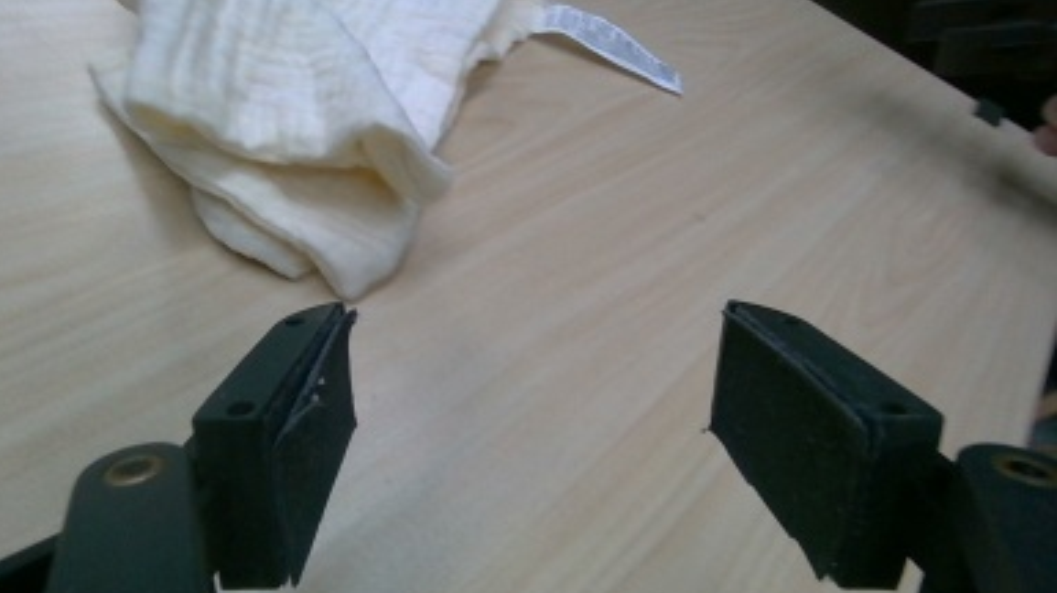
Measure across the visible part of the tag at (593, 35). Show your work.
Actual size ≈ 8.8 cm
Edge pixels: (543, 13), (678, 74)
Size in the image = √((678 − 543)² + (74 − 13)²) = 148 px
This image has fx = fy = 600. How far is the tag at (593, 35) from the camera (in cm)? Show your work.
Depth = focal length × actual size / size in the image = 600 × 8.8 / 148 = 35.7 cm
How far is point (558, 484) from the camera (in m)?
0.17
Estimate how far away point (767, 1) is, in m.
0.49
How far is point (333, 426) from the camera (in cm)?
9.1
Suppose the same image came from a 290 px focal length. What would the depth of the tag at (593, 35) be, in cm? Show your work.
Depth = focal length × actual size / size in the image = 290 × 8.8 / 148 = 17.2 cm
